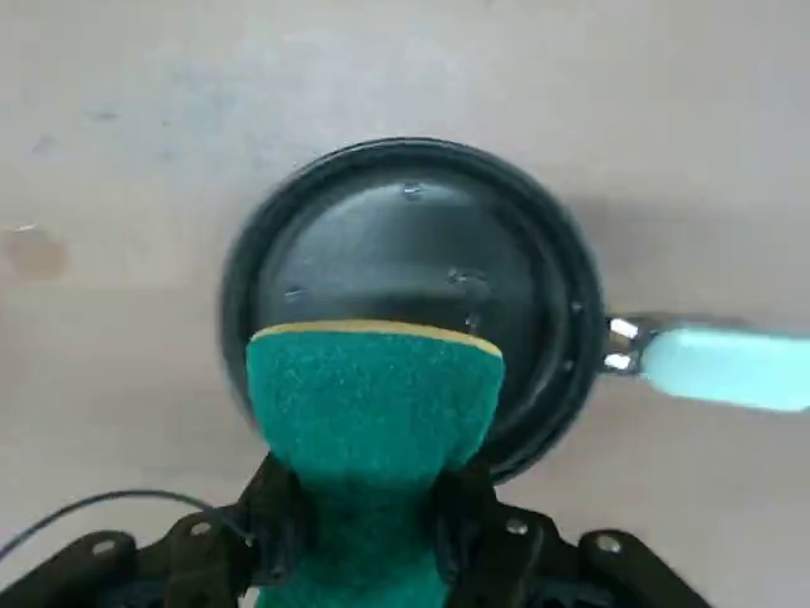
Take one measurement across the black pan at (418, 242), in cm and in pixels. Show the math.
Real span: about 15.9 cm
Edges: (235, 244), (601, 347)
Apparent span = sqrt((601 - 235)^2 + (347 - 244)^2) = 380 px
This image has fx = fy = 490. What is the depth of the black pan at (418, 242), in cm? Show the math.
Depth = focal length * real span / apparent span = 490 * 15.9 / 380 = 20.5 cm
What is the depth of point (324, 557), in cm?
12.3
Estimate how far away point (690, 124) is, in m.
0.203
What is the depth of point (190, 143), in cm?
21.7
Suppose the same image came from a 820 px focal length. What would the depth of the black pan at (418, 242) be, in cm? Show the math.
Depth = focal length * real span / apparent span = 820 * 15.9 / 380 = 34.3 cm
